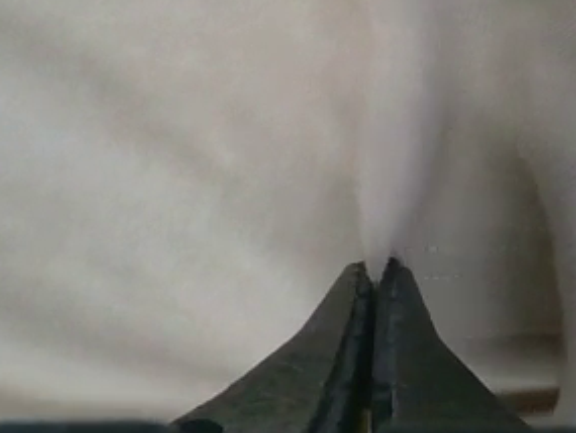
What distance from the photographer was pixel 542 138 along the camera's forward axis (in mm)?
141

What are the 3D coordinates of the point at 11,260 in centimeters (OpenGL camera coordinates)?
(-5.5, -0.9, -17.1)

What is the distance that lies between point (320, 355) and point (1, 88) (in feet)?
0.297

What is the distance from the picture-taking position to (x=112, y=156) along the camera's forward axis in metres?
0.159

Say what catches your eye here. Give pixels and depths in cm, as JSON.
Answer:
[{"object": "cloth", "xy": [47, 69], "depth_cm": 15.4}]

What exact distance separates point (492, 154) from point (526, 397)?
0.181 feet

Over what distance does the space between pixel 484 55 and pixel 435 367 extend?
2.68 inches

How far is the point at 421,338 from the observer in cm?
10.4

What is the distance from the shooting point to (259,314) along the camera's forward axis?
17.1 centimetres

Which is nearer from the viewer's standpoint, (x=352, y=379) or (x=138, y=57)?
(x=352, y=379)

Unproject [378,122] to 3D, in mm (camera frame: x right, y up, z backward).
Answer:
(17, 18, -148)

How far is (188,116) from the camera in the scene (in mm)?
153

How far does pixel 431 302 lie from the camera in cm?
16.2

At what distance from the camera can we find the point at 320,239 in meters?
0.161

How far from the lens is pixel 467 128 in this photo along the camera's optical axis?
145mm

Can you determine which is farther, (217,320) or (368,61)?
(217,320)

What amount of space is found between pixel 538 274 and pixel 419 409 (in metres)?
0.082

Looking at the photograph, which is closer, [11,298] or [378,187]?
[378,187]
